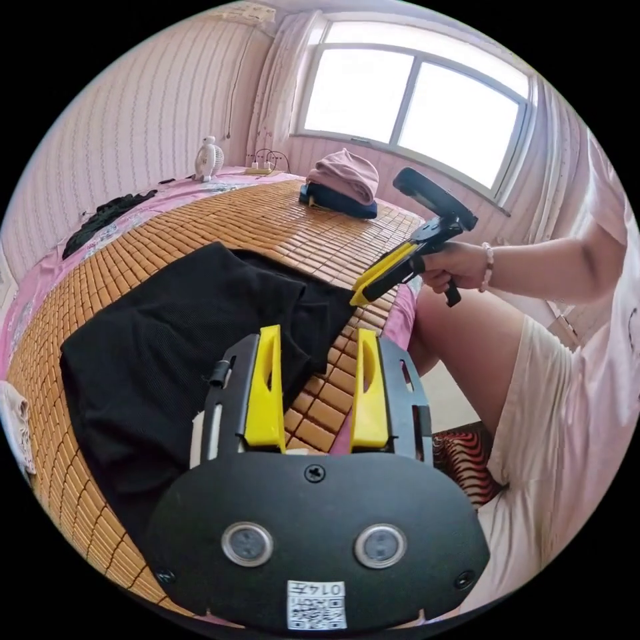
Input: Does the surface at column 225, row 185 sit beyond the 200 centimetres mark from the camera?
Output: no
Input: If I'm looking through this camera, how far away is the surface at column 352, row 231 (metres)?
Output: 0.559 metres
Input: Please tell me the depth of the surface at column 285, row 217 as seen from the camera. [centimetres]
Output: 55.6 centimetres
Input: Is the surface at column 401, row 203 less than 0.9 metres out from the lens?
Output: no
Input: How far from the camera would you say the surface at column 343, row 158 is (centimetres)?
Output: 60.9 centimetres
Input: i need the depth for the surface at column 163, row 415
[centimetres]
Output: 15.3 centimetres
